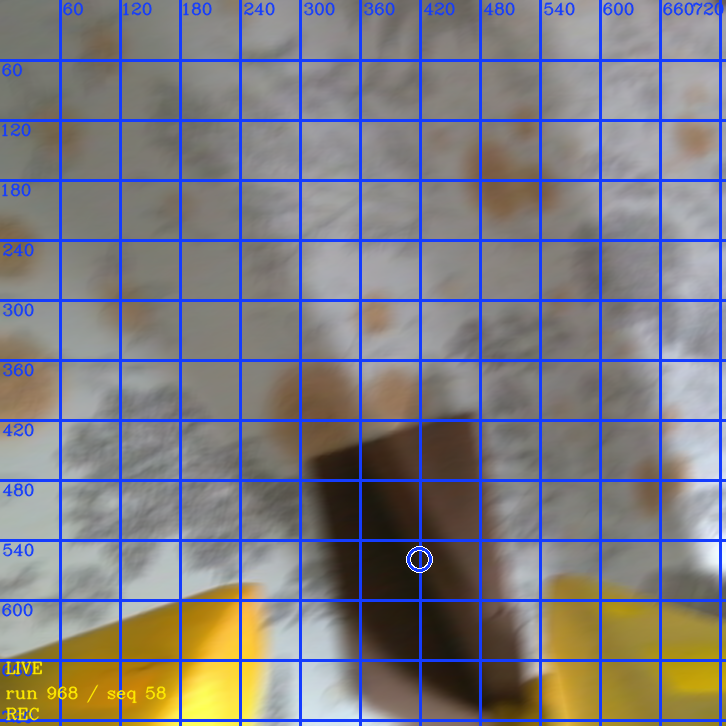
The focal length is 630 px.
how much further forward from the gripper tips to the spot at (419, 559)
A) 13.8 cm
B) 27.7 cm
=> A
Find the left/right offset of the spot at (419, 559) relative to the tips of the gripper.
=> Right: 0.9 cm.
